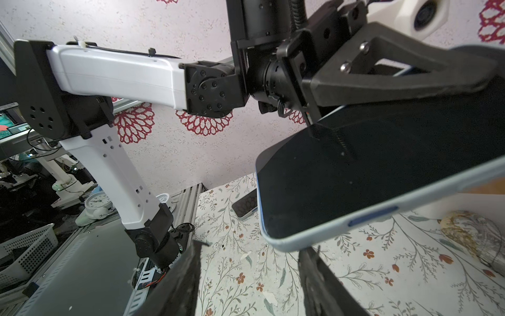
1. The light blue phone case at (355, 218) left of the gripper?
Nope
